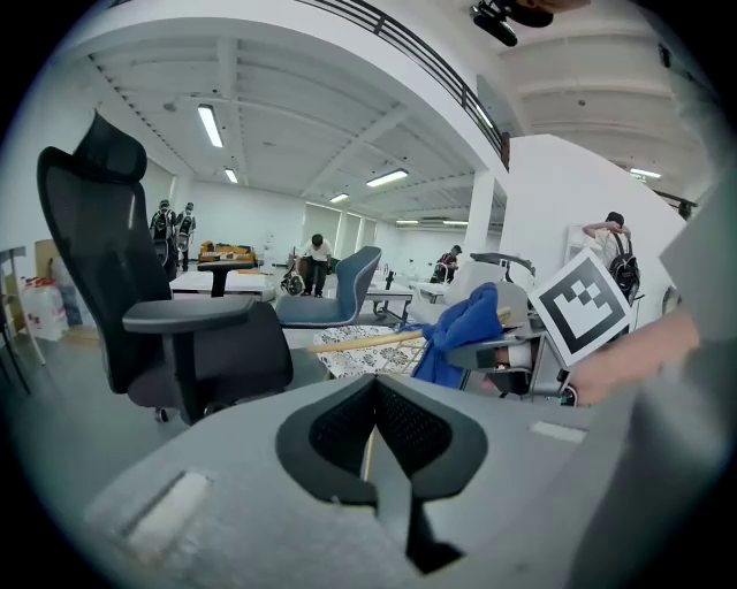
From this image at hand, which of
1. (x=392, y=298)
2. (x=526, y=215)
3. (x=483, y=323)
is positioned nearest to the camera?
(x=483, y=323)

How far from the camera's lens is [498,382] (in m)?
0.177

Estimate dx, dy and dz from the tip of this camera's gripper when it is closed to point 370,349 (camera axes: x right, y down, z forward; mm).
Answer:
(-13, 145, 477)

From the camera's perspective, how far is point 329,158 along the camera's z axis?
2.964m

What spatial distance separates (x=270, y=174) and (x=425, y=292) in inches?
197.59

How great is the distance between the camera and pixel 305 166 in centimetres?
338.0

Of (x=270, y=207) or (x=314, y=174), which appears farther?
(x=270, y=207)

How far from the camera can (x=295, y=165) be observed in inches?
131.40

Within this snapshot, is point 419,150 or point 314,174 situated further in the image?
point 314,174

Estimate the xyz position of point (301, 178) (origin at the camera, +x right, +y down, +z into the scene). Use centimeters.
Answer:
(-196.3, -316.9, 416.6)

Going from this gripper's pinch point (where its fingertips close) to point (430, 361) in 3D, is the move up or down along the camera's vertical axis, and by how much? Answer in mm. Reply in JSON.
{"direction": "down", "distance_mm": 34}

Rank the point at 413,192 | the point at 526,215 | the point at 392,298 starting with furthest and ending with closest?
1. the point at 413,192
2. the point at 526,215
3. the point at 392,298

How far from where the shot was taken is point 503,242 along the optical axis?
103.81 inches

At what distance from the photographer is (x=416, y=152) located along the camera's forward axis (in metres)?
2.359

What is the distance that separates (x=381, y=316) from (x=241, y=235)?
17.334 feet

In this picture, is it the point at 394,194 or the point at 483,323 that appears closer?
the point at 483,323

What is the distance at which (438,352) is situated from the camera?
19.8cm

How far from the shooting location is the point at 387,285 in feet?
5.124

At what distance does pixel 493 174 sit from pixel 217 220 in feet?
22.275

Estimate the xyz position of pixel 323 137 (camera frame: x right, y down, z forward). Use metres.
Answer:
(-0.801, -2.559, 2.257)

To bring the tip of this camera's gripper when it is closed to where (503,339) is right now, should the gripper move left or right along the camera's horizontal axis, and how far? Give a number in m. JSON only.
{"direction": "right", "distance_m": 0.117}

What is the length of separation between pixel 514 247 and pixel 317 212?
5.284 m

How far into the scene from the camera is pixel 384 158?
2.727 meters

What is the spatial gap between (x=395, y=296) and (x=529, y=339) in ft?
4.900

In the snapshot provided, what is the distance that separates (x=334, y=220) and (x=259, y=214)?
2.374 meters

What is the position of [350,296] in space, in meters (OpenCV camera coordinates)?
(-0.112, 0.021, 0.921)

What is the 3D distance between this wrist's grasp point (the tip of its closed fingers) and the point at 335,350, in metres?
0.173
